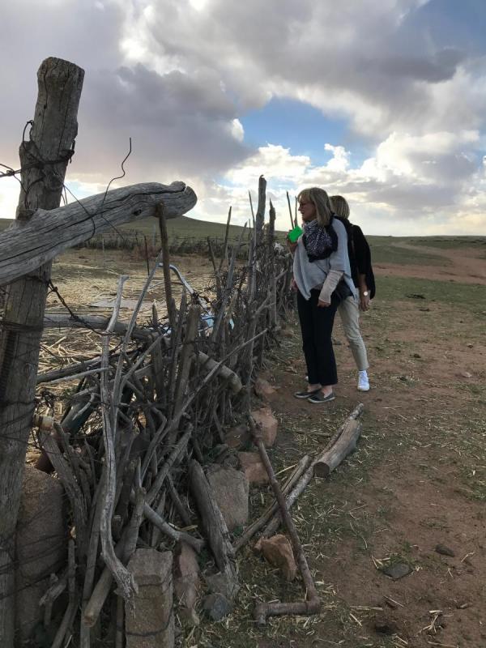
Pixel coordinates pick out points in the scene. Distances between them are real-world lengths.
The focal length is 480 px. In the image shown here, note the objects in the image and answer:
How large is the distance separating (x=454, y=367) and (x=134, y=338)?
402 cm

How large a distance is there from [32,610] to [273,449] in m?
1.81

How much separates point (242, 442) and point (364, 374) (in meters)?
1.61

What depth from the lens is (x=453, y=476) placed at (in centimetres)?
308

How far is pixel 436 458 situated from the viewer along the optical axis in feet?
10.8

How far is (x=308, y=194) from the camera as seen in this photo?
351 cm

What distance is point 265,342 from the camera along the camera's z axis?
5.09 m

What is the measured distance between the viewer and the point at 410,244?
1459 inches

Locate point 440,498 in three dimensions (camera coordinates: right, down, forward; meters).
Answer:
(1.16, 1.03, 2.84)

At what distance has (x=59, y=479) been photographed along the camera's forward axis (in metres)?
1.88

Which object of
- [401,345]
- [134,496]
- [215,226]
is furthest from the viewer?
[215,226]

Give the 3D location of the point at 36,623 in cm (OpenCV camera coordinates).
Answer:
(-77, 112, 180)

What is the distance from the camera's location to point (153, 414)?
2330 mm

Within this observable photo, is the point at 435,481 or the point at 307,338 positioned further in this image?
the point at 307,338

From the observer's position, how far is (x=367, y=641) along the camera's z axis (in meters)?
1.92

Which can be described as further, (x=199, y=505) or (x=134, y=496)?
(x=199, y=505)

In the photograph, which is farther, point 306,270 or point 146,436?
point 306,270

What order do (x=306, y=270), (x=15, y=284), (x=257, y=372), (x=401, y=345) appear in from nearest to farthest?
(x=15, y=284)
(x=306, y=270)
(x=257, y=372)
(x=401, y=345)

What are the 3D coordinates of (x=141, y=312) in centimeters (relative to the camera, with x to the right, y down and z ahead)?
(-136, -16, 646)

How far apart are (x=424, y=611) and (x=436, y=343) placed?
4.56 metres

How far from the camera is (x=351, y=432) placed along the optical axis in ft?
11.1

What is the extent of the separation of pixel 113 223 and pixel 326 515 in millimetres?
1955

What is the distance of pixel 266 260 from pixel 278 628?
3913 mm
